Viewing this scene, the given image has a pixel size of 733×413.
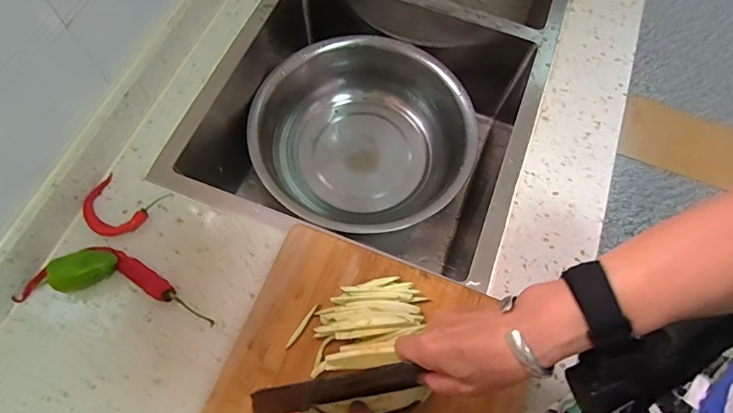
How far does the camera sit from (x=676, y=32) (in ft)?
5.30

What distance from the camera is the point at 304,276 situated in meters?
0.49

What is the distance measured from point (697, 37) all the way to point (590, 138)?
1.45 metres

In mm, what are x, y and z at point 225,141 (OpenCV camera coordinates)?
(-268, -124, 866)

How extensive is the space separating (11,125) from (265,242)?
15.28 inches

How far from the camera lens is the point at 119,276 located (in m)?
0.50

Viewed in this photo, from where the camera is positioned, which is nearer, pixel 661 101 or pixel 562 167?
pixel 562 167

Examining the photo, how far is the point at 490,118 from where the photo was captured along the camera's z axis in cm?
83.2

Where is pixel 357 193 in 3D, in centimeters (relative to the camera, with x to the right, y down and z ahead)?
(-1.5, -2.3, 76.8)

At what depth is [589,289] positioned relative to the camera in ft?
1.01

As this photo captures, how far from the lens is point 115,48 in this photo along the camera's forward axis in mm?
756

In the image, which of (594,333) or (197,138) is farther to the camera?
(197,138)

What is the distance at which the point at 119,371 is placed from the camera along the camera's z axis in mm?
464

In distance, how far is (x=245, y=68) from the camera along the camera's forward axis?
0.85 meters

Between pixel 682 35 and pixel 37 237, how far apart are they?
6.438ft

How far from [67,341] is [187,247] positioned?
0.15 m

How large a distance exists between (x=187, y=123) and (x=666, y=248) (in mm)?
547

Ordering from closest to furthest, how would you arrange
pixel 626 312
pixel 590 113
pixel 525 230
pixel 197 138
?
pixel 626 312 → pixel 525 230 → pixel 590 113 → pixel 197 138

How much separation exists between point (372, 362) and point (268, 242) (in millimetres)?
183

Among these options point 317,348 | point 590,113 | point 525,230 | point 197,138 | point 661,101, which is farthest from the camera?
point 661,101

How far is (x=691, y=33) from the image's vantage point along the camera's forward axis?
5.322ft

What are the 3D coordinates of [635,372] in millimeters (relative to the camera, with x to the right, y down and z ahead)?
(195, 120, 331)
